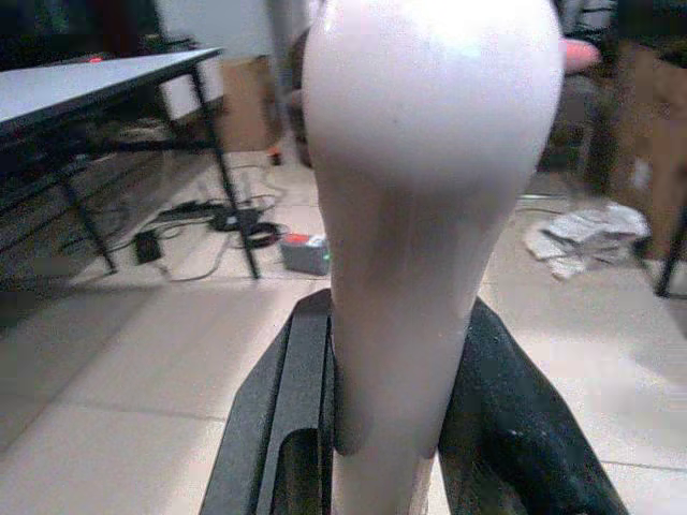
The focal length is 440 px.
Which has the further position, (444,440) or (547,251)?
(547,251)

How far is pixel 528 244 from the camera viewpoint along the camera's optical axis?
4.214 feet

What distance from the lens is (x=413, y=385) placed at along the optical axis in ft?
0.209

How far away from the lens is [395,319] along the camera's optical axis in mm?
58

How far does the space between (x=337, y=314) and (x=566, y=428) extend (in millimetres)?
35

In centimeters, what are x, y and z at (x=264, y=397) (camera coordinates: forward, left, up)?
(6.2, 1.2, -2.0)

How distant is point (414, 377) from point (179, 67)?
100.0 cm

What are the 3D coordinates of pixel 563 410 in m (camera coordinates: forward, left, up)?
(0.067, -0.034, -0.024)

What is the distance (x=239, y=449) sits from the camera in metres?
0.060

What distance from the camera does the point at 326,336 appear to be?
7.0 cm

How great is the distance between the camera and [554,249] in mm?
1236

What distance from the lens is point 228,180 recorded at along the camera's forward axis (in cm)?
114.5

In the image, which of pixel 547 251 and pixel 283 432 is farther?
pixel 547 251

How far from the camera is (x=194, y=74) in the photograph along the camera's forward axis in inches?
38.26

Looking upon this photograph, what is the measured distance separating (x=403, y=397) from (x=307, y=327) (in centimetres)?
1.8

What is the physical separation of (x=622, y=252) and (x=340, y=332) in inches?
52.46

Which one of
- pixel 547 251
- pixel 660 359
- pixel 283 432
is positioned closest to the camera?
pixel 283 432
